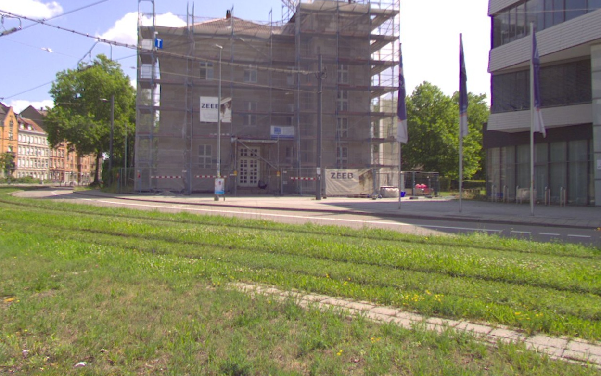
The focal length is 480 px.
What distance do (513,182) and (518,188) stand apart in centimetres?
554

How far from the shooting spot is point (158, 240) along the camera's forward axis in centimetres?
1077

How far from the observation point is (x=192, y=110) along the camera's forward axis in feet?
118

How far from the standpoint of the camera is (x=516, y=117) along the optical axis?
31147mm

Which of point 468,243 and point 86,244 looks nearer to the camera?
point 86,244

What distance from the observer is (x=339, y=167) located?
123ft

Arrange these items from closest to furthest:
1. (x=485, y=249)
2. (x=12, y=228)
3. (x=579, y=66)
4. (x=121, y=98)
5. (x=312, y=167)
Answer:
(x=485, y=249) → (x=12, y=228) → (x=579, y=66) → (x=312, y=167) → (x=121, y=98)

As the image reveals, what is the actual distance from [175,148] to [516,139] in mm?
24445

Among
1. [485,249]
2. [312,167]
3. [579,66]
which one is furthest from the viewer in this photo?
[312,167]

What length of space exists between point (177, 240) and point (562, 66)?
27.1 m

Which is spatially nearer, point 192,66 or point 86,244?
point 86,244

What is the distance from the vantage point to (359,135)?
39.4 metres

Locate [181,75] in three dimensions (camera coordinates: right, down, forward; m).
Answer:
(-9.50, -8.71, 37.05)

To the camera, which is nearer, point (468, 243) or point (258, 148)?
point (468, 243)

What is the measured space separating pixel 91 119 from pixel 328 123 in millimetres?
32152

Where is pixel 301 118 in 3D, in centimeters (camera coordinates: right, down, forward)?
(5, -557, 3941)

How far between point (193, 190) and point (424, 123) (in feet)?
124

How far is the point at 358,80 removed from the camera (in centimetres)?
3939

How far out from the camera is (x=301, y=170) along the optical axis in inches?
1566

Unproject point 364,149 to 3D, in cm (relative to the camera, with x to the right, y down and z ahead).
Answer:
(513, -309, 3963)

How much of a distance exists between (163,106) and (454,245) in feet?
99.7

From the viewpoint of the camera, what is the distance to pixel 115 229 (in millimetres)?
12145

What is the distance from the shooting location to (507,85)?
31685 mm
